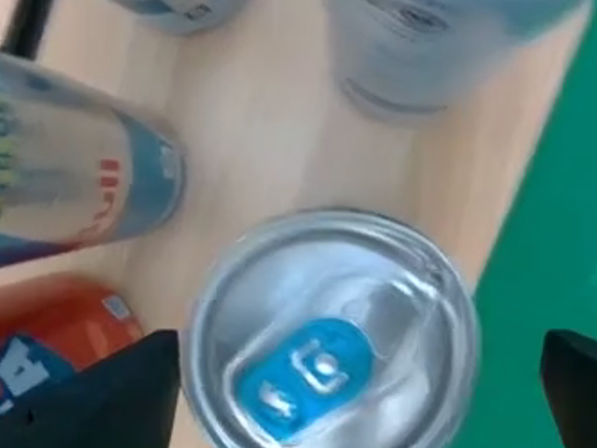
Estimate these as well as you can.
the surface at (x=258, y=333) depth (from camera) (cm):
10.2
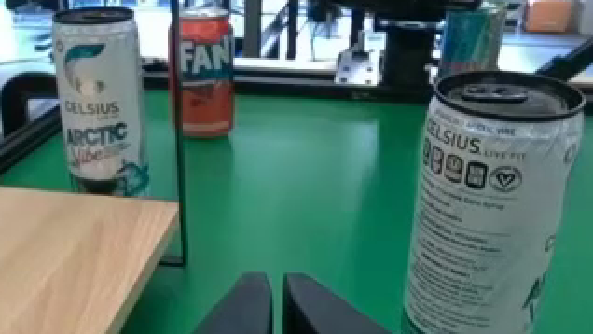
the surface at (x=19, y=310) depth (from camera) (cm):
28.4
